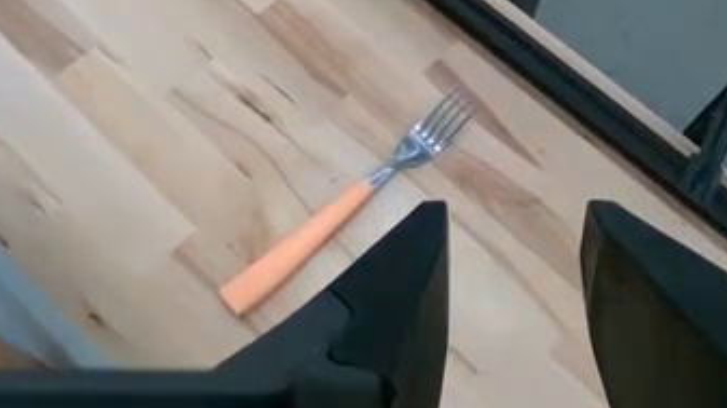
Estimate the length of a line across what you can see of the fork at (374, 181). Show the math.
Actual size ≈ 20.4 cm
Endpoints: (229, 305), (469, 102)
Apparent size = sqrt((469 - 229)^2 + (305 - 102)^2) = 314 px
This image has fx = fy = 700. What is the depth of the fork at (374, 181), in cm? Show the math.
Depth = focal length * actual size / apparent size = 700 * 20.4 / 314 = 45.5 cm
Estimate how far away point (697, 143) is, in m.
0.492
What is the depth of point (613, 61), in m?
1.554
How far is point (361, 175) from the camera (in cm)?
45.8
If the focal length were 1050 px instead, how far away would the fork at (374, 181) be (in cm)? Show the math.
Depth = focal length * actual size / apparent size = 1050 * 20.4 / 314 = 68.2 cm
